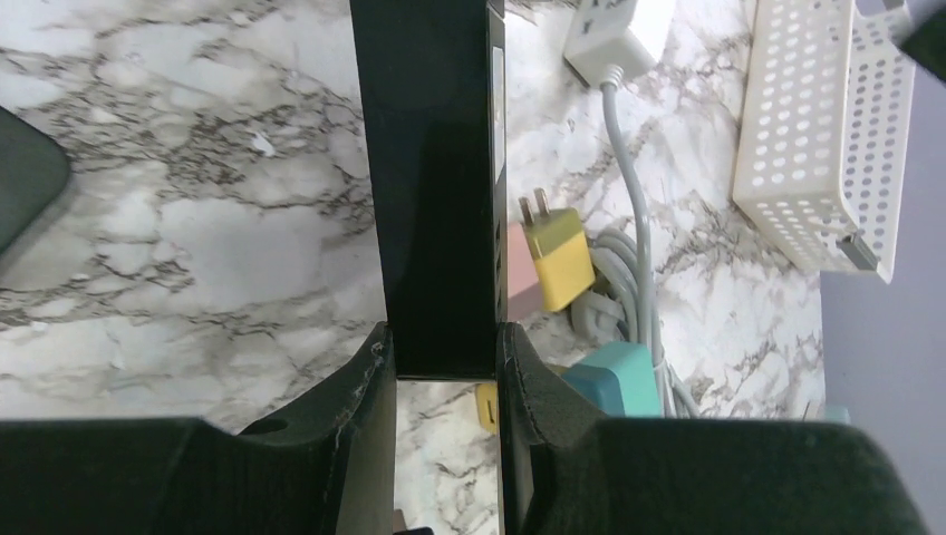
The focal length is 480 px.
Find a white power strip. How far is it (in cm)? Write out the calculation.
Location: (619, 30)
Edges: (566, 44), (665, 44)
Apparent size = 665 - 566 = 99 px
Actual size ≈ 5.7 cm
Distance = focal length × actual size / apparent size = 480 × 5.7 / 99 = 27.6 cm
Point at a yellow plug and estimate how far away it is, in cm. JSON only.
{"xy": [553, 227], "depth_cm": 25.1}
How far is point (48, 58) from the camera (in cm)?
14.6
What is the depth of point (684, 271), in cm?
38.7
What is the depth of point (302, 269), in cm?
19.5
